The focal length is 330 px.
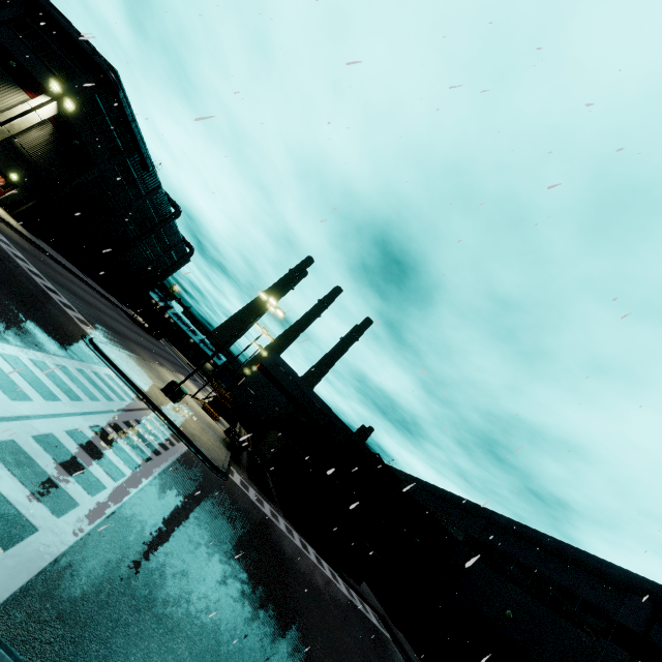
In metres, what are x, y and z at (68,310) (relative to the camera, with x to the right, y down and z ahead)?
(-16.19, -1.25, 20.44)

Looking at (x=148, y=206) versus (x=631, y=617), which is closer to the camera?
(x=631, y=617)

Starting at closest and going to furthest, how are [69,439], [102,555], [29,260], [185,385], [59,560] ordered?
[59,560], [102,555], [69,439], [29,260], [185,385]

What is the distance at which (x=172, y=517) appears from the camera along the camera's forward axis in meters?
9.58

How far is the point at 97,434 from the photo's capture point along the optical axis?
32.6 feet

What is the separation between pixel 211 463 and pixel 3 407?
12.1m

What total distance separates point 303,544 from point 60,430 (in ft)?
60.9

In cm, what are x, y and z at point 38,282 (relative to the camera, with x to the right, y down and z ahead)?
(-1750, -288, 1983)

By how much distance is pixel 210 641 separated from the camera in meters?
6.62

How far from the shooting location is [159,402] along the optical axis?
62.8ft

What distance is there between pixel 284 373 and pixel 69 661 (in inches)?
1661

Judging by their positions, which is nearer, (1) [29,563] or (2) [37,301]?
(1) [29,563]

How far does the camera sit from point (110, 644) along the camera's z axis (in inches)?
188

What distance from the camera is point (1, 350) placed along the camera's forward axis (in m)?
9.24

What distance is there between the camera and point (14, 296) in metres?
14.1

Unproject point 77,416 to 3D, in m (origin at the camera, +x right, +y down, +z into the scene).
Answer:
(-7.51, 2.52, 9.79)

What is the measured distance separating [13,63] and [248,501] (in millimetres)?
38645

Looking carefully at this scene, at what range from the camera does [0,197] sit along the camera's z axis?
2998cm

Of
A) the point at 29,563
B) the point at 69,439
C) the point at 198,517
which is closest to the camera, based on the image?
the point at 29,563

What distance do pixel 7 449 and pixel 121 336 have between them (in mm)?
26787

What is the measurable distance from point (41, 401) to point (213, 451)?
43.0 feet

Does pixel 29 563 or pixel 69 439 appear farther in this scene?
pixel 69 439

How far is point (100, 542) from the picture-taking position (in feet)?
20.8
